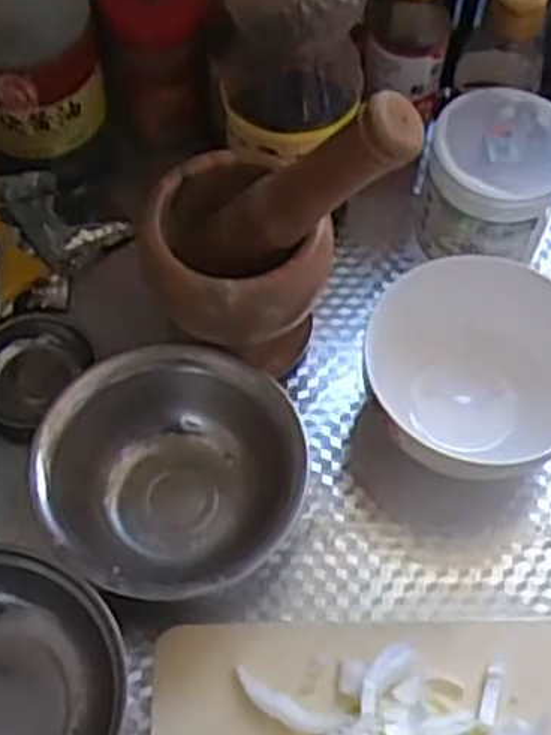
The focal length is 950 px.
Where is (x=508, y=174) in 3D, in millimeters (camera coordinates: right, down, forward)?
(132, -109, 549)

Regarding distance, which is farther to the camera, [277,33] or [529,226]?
[529,226]

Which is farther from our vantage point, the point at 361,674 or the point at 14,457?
the point at 14,457

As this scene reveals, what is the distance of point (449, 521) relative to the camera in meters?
0.542

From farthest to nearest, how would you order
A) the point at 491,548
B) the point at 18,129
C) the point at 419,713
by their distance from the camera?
1. the point at 18,129
2. the point at 491,548
3. the point at 419,713

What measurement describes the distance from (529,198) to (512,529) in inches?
7.36

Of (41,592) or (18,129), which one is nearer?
(41,592)

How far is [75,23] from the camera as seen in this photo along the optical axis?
578mm

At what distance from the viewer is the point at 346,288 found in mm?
618

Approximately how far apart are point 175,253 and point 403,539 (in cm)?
20.2

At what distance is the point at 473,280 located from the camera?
54.4 centimetres

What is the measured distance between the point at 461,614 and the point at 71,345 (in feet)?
0.913

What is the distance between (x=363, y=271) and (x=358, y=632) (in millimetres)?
236

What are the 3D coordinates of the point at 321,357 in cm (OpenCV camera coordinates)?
(2.8, -0.6, 59.6)

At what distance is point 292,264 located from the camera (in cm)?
48.8

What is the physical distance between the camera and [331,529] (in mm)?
532

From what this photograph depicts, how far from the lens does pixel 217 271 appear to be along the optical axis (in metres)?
0.493

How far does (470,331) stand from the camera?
536mm

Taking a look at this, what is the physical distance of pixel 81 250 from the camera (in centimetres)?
61.8

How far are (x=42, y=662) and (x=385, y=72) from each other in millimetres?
404

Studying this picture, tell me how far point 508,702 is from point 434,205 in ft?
0.951

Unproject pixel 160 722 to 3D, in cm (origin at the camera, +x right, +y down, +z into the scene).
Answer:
(-5.9, 18.2, 47.9)

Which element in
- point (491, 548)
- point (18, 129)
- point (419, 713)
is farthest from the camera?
point (18, 129)
